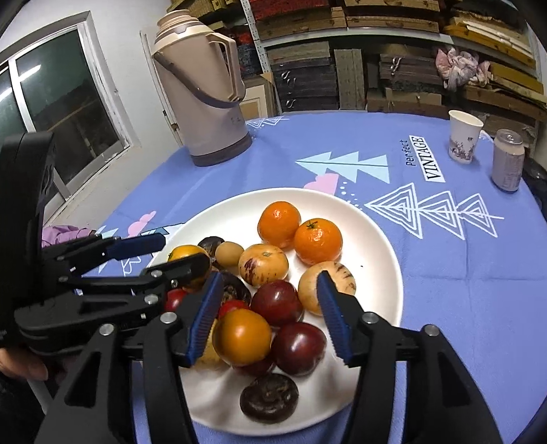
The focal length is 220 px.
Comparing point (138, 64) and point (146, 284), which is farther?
point (138, 64)

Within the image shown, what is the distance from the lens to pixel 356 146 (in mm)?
383

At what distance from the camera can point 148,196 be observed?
0.441 metres

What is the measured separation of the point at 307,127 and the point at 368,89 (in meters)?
1.117

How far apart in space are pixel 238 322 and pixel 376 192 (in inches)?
9.87

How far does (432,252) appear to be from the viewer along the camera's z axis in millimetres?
190

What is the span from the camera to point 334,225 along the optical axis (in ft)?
0.646

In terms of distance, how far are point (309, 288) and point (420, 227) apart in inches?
6.47

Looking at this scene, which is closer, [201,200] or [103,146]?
[201,200]

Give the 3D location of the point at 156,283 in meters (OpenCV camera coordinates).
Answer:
(-0.066, 0.035, 0.107)

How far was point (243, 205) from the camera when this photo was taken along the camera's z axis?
0.907ft

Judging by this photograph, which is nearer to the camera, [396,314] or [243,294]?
[396,314]

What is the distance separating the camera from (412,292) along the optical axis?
16.8 cm

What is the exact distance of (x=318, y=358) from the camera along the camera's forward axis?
0.414 feet

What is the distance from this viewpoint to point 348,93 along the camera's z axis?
1101 millimetres

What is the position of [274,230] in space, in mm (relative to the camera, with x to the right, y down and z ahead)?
(1, 8, 211)

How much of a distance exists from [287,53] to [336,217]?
129.5 cm
